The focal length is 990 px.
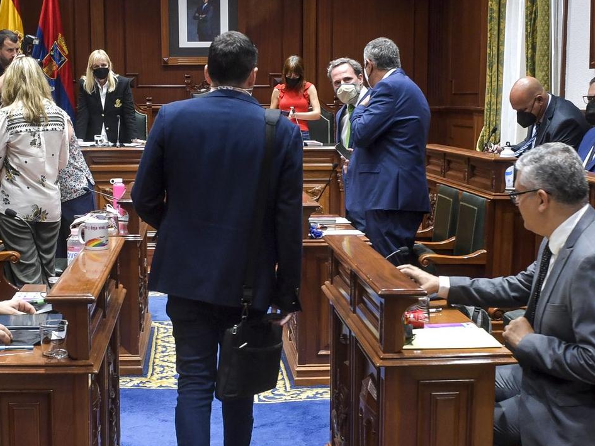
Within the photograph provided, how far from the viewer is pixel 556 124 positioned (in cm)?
518

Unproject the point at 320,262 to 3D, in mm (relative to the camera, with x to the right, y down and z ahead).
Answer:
(114, 194, 4870)

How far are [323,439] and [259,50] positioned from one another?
6.73 m

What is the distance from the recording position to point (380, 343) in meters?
2.61

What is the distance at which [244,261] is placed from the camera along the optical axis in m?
3.00

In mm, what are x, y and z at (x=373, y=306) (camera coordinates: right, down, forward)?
(212, 234, 2753)

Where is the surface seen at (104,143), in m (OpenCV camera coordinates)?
(-1.37, -0.56, 7.02)

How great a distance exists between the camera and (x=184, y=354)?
3.09m

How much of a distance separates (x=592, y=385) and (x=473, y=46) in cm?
673

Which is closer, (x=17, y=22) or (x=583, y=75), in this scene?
(x=583, y=75)

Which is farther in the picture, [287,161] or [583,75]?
[583,75]

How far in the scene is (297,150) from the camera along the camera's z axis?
3.04m

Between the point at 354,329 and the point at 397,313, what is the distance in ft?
1.31

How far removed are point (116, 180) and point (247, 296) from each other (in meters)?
1.78

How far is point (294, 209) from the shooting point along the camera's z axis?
302cm

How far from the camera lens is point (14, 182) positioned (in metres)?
4.90

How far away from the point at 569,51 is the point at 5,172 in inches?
166

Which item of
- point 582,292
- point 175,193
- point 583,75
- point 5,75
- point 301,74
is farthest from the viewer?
point 301,74

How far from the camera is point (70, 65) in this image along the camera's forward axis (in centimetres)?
974

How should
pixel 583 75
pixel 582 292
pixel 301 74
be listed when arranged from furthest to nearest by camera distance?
pixel 301 74, pixel 583 75, pixel 582 292

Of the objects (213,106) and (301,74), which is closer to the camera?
(213,106)

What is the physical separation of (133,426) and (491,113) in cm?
499

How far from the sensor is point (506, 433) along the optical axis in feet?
8.90
